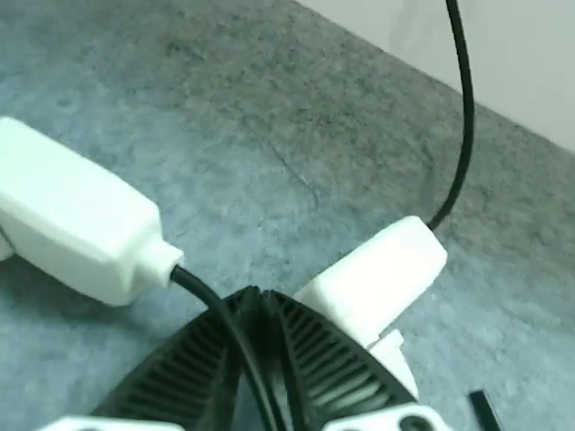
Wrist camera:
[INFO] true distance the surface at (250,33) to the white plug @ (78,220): 12.8 cm
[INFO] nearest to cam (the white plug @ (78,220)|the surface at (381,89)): The white plug @ (78,220)
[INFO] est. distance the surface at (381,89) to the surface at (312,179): 7.1 cm
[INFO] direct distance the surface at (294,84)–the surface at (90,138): 8.8 cm
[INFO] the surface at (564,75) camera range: 20.5 cm
